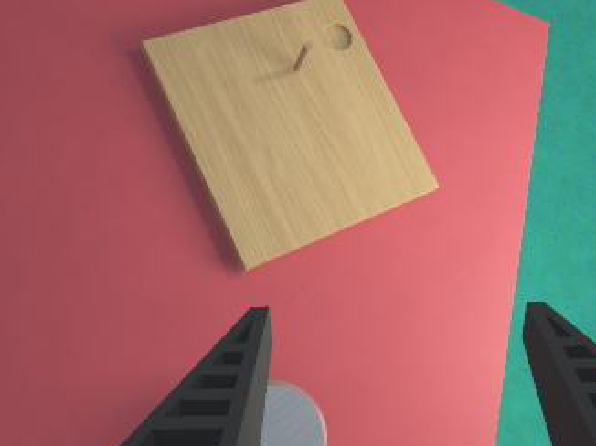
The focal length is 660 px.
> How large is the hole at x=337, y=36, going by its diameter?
3 cm
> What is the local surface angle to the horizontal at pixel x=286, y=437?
0 degrees
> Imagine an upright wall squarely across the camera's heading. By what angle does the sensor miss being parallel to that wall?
69 degrees
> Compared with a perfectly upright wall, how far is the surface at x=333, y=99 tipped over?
90 degrees
